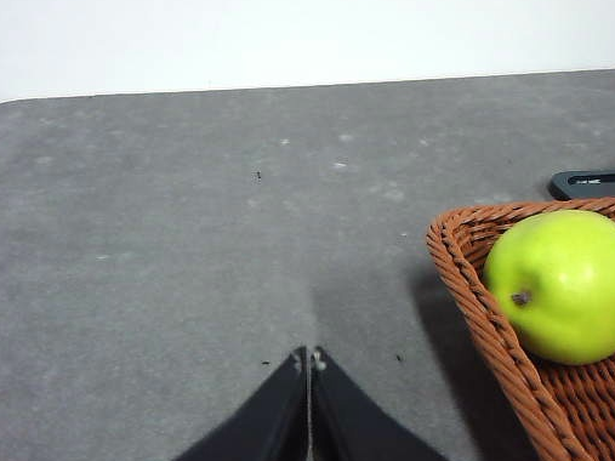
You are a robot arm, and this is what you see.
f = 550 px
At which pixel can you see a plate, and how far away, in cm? Not in view
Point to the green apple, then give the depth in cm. (569, 286), 23.5 cm
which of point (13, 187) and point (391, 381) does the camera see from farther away point (13, 187)
